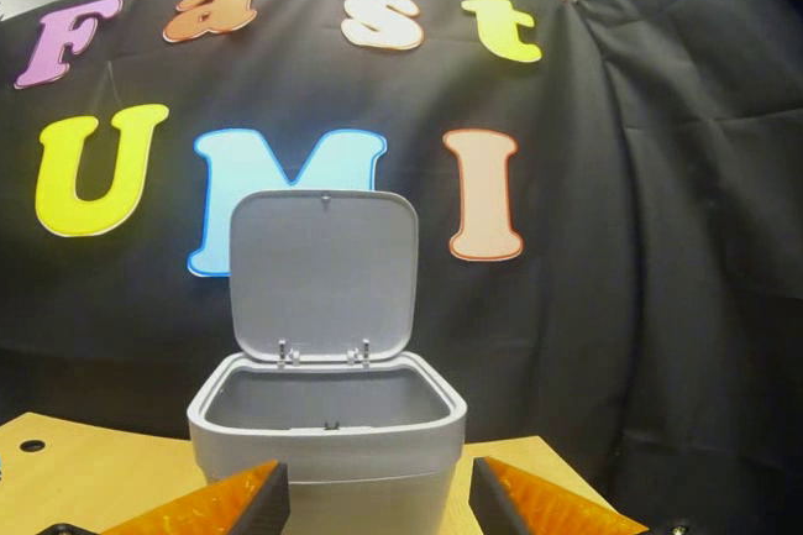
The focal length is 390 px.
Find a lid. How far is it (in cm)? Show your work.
Location: (321, 240)
Opposite edges: (230, 273), (415, 278)
Apparent span = √((415 − 230)² + (278 − 273)²) = 185 px
Real span ≈ 19.8 cm
Distance from the camera = focal length × real span / apparent span = 390 × 19.8 / 185 = 41.7 cm
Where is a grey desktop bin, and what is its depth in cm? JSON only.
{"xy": [321, 400], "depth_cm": 42.3}
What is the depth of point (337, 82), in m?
0.66
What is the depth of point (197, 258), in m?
0.64
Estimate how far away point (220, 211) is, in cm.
63.4
